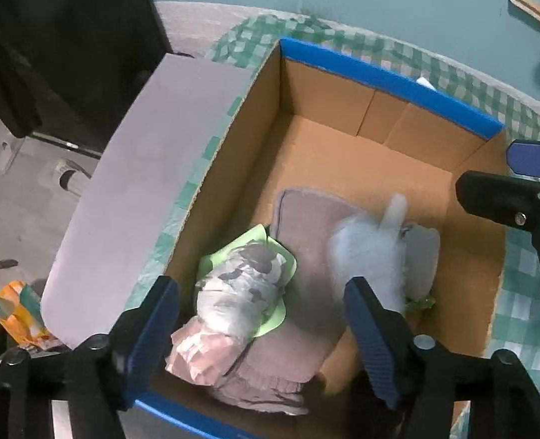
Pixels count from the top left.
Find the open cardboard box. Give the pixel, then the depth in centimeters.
x=391, y=123, 28.5 cm

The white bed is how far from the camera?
Not found

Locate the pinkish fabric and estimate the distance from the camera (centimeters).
x=211, y=358, 19.0 cm

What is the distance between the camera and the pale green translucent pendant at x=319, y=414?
Not in this picture

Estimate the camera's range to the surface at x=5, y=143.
111.9 cm

